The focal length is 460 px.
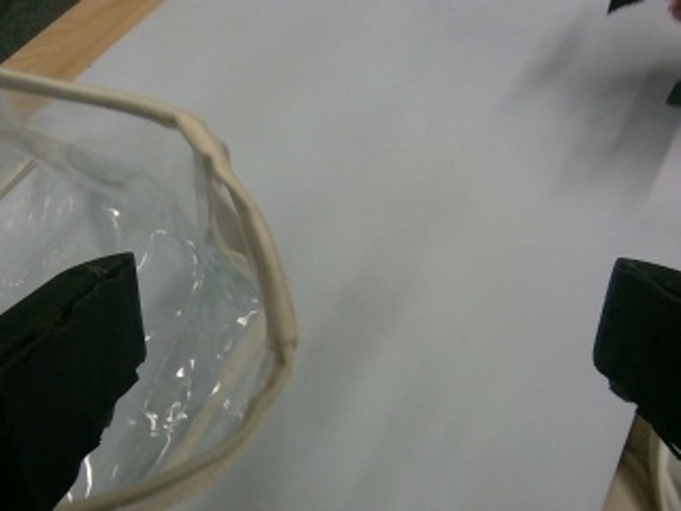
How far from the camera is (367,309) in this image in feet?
1.033

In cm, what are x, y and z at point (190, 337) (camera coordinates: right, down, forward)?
(-9.8, 5.3, 29.7)

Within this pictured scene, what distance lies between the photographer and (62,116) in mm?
374

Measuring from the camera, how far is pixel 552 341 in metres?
0.312

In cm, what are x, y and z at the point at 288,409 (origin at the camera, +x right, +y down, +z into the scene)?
(-3.3, 9.6, 28.5)

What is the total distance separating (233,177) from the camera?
13.8cm

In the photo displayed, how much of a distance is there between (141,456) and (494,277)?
0.254 m

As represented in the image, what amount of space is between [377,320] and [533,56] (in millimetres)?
288

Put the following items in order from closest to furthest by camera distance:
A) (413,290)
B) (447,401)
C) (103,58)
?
(447,401) < (413,290) < (103,58)

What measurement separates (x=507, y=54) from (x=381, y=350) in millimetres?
296

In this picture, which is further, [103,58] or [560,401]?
[103,58]

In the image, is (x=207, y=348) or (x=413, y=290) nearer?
(x=207, y=348)

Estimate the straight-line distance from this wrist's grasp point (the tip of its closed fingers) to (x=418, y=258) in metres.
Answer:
0.226

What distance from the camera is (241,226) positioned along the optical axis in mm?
137

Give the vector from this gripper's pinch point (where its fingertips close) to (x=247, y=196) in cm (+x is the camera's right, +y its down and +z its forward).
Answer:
(-3.4, -2.0, 2.5)

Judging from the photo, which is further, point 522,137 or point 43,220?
point 522,137

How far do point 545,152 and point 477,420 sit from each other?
0.721ft

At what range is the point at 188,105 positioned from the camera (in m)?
0.384

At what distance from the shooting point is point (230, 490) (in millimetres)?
265

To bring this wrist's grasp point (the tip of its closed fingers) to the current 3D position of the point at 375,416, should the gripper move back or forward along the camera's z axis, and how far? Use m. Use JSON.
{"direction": "forward", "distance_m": 0.175}

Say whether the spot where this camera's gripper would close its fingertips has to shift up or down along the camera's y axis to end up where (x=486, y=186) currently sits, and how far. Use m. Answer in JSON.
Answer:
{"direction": "up", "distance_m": 0.056}

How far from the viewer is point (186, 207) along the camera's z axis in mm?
342

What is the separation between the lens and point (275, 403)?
286 millimetres

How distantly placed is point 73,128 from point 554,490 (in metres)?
0.432

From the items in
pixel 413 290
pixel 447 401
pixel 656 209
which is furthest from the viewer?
pixel 656 209

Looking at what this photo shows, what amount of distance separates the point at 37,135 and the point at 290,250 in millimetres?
233

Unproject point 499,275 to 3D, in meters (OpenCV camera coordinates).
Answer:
(0.112, 0.014, 0.329)
